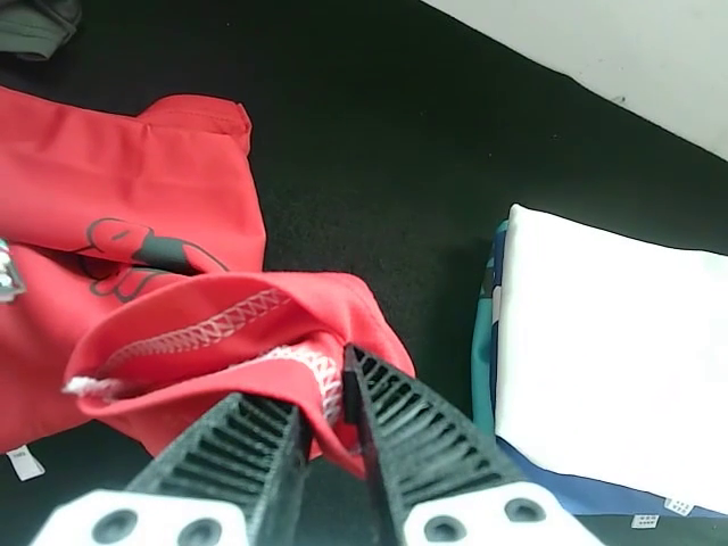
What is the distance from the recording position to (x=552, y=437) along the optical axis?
24.3 centimetres

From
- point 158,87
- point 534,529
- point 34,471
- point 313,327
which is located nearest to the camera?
point 534,529

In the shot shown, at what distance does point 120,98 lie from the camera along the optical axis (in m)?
0.32

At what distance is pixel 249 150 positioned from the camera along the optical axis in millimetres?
322

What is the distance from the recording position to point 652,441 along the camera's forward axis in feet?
0.84

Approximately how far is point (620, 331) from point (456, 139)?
0.17 m

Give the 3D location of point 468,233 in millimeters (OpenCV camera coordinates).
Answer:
(62, -26, 342)

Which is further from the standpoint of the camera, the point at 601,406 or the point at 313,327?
the point at 601,406

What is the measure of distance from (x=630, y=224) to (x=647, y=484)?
0.20 m

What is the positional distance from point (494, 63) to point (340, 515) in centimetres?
33.7

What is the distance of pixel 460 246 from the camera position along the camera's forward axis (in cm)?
33.7

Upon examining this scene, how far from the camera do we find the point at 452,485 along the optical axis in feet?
0.27

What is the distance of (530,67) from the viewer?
0.41m

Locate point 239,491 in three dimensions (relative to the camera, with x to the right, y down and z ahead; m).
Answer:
(-0.022, 0.035, 0.083)

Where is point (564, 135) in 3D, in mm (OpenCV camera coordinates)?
(144, -105, 392)

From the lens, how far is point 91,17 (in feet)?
1.08

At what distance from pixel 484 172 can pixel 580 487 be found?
0.694 feet

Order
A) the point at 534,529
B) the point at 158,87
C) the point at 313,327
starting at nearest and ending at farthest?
1. the point at 534,529
2. the point at 313,327
3. the point at 158,87

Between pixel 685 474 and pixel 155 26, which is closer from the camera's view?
pixel 685 474

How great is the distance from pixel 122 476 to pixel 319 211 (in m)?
0.18

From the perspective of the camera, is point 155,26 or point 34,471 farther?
point 155,26

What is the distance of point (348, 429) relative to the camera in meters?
0.12

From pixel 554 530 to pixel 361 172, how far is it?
286mm
